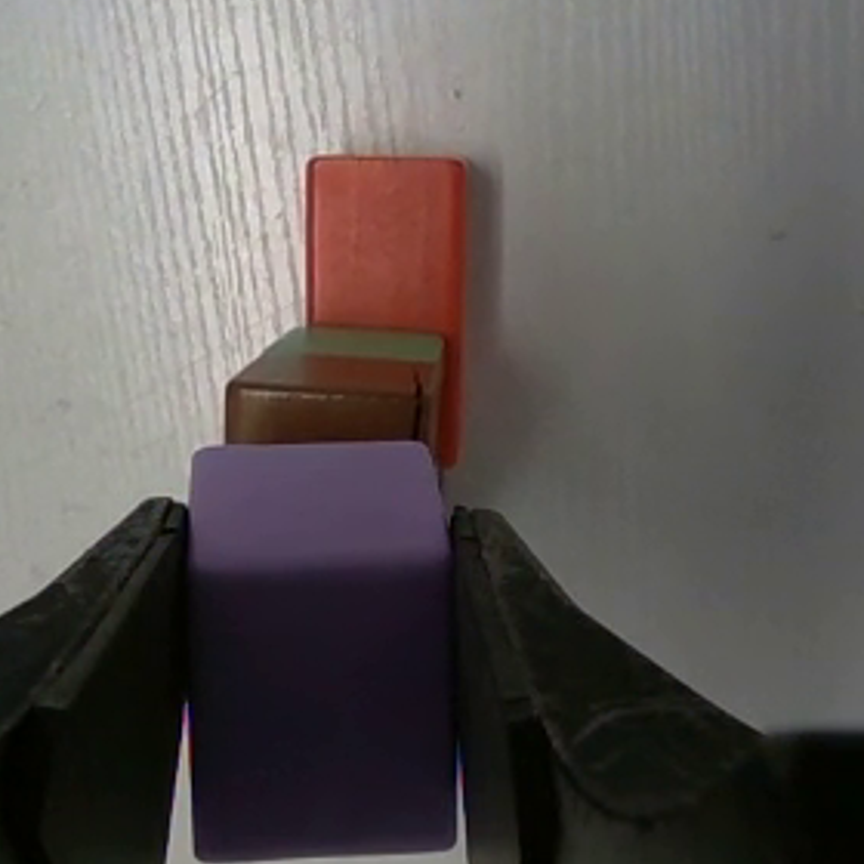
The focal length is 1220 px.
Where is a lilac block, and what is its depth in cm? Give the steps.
Position in the image: (319, 566)
Edge pixels: (316, 447), (325, 854)
Size in the image = sqrt((325 - 316)^2 + (854 - 447)^2) = 407 px
Actual size ≈ 4.7 cm
Depth = focal length * actual size / size in the image = 1220 * 4.7 / 407 = 14.1 cm
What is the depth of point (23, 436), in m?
0.274
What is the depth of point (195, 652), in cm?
13.1
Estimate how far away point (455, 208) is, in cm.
22.6
